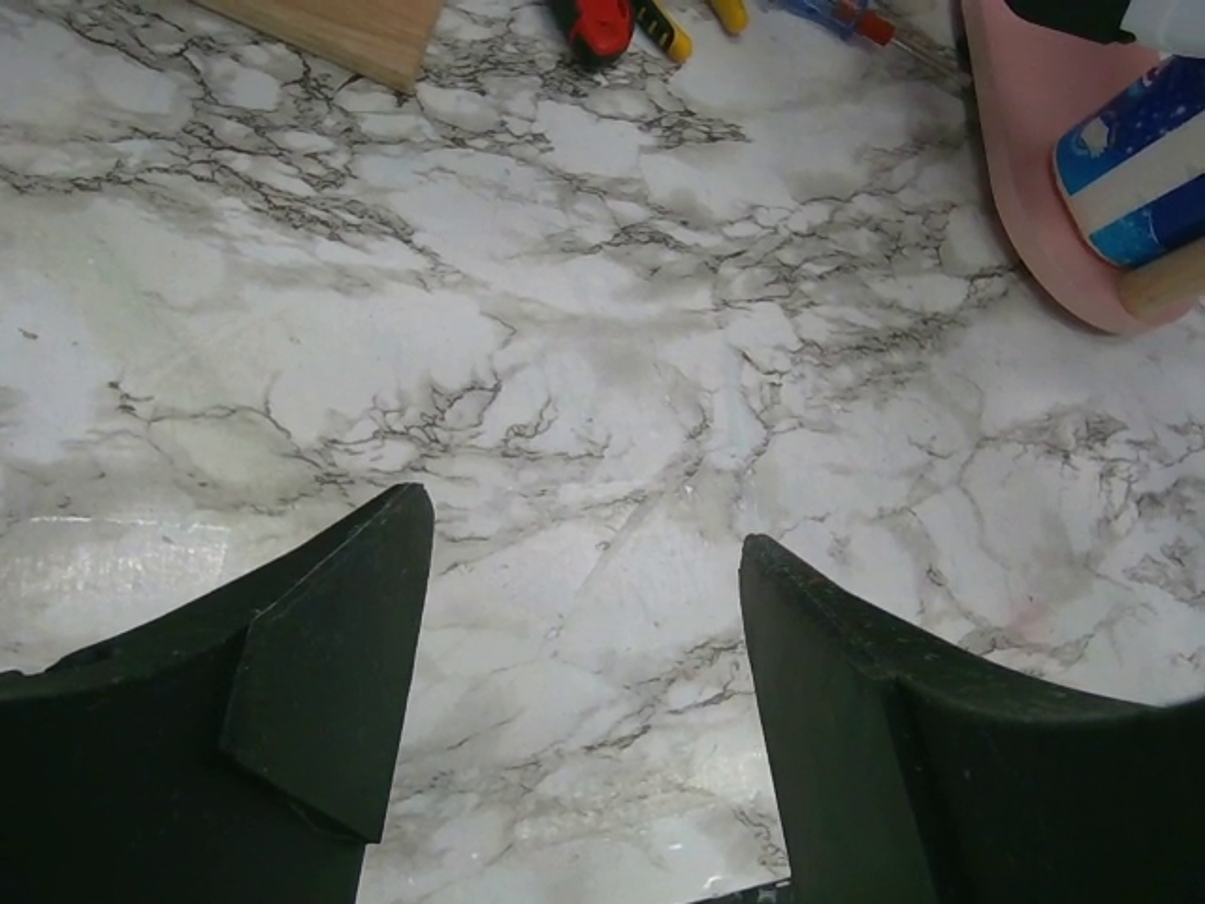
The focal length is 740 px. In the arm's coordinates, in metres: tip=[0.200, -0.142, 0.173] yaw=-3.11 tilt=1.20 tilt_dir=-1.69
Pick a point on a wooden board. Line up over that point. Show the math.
Wooden board: at (379, 38)
Spot straight below the gripper: (449, 619)
Gap right in the picture ≈ -0.051 m
Gap up in the picture ≈ 0.258 m
Picture right, in the arm's axes = (cos(yaw), sin(yaw)) = (cos(-3.11), sin(-3.11)) = (-1.000, -0.032)
Picture up, in the arm's axes = (-sin(yaw), cos(yaw)) = (0.032, -1.000)
Move = gap right × picture right + gap up × picture up = -0.051 × (-1.000, -0.032) + 0.258 × (0.032, -1.000) = (0.059, -0.256) m
New position = tip + move = (0.200, -0.142) + (0.059, -0.256) = (0.259, -0.398) m
Distance to move = √(0.059² + (-0.256)²) = 0.263 m
Already lined up (within 0.02 m)? 0.263 ≥ 0.02, so no
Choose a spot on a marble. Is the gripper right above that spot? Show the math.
Marble: at (659, 311)
Spot straight below the gripper: (449, 619)
Gap right in the picture ≈ 0.094 m
Gap up in the picture ≈ 0.153 m
Picture right, in the arm's axes = (cos(yaw), sin(yaw)) = (cos(-3.11), sin(-3.11)) = (-1.000, -0.032)
Picture up, in the arm's axes = (-sin(yaw), cos(yaw)) = (0.032, -1.000)
Move = gap right × picture right + gap up × picture up = 0.094 × (-1.000, -0.032) + 0.153 × (0.032, -1.000) = (-0.089, -0.156) m
New position = tip + move = (0.200, -0.142) + (-0.089, -0.156) = (0.111, -0.298) m
Distance to move = √((-0.089)² + (-0.156)²) = 0.180 m
Lined up (within 0.02 m)? 0.180 ≥ 0.02, so no
